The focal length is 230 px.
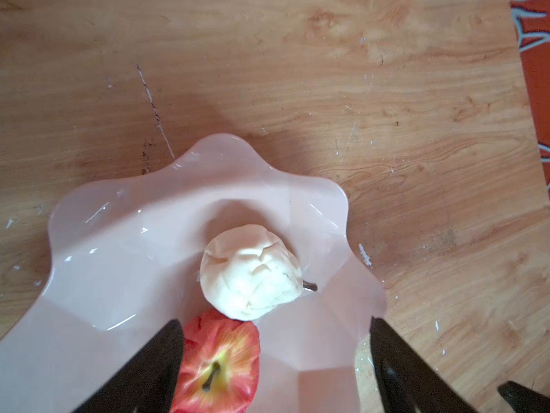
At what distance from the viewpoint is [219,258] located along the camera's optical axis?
0.170m

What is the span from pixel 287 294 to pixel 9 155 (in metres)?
0.237

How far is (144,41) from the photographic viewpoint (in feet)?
0.677

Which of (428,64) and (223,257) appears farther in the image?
(428,64)

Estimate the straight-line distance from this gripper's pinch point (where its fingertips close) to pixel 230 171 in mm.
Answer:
115

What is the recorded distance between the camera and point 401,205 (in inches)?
11.44

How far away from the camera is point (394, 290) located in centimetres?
28.4

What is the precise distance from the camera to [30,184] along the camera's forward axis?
181 millimetres

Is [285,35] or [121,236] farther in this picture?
[285,35]

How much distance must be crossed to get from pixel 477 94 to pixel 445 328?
0.317 m

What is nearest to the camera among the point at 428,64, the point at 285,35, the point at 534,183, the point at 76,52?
the point at 76,52

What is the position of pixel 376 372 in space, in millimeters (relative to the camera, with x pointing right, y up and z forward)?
(39, -60, 91)

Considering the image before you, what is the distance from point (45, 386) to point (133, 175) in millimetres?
140

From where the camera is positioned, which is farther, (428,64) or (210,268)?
(428,64)

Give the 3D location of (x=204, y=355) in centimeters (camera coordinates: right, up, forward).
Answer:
(-4.6, -9.0, 15.3)

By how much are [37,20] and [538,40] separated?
712 millimetres

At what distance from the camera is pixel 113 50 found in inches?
7.84

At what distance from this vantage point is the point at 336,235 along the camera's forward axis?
207 mm

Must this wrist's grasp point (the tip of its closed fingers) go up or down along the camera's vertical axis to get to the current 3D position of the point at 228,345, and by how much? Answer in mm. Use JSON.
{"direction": "down", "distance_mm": 39}

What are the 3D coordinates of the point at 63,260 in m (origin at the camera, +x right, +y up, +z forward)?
(-0.131, -0.031, 0.144)

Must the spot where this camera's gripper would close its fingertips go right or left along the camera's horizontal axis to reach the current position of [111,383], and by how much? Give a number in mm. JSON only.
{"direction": "left", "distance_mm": 43}

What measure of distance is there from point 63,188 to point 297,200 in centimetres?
19.2

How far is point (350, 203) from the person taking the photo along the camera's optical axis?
0.880 ft

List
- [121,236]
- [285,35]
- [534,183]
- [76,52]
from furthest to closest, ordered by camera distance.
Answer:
[534,183] > [285,35] > [76,52] > [121,236]

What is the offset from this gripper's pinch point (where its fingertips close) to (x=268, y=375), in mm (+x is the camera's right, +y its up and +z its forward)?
(-5, -95, 119)

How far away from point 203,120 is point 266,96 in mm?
71

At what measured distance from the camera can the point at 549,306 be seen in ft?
1.225
